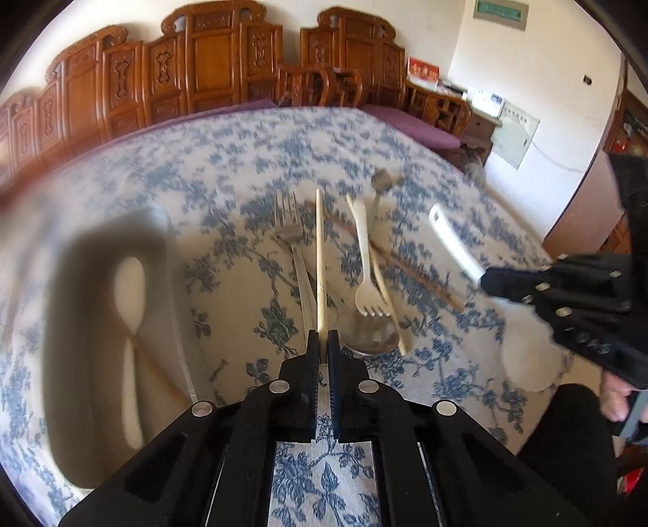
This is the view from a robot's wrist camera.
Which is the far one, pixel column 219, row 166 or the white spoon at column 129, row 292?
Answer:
Pixel column 219, row 166.
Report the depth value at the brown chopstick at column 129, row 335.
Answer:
15.0 cm.
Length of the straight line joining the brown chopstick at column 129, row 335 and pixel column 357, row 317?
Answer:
18.2 cm.
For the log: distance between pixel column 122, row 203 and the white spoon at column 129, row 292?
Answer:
19.4 cm.
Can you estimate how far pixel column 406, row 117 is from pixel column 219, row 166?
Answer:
115.5 cm.
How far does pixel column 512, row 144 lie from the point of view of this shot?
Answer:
114.9 cm.
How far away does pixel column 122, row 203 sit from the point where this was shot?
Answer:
25.5 cm.
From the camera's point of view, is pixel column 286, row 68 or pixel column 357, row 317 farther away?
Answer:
Pixel column 286, row 68.
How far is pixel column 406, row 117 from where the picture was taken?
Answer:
106.5 cm.
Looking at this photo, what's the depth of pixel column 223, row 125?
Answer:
45.4 cm.
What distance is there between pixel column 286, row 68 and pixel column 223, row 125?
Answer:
71.4 cm.
